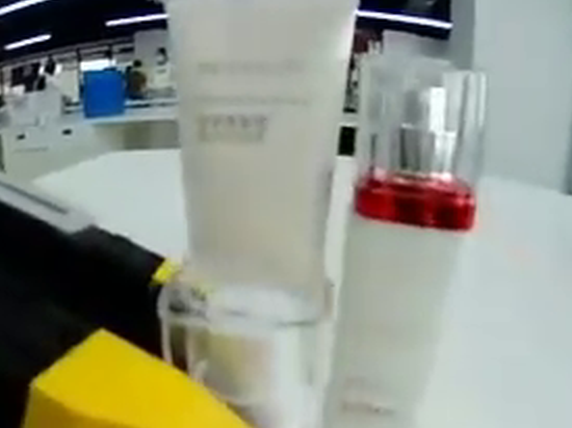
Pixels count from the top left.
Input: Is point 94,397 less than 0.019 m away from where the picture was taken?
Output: nope
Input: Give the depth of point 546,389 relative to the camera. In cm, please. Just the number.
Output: 22.4
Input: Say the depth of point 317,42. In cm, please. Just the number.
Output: 12.6
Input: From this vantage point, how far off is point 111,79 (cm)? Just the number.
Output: 268.0
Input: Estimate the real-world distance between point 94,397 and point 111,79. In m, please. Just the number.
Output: 3.019
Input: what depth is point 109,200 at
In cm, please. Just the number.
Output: 60.1
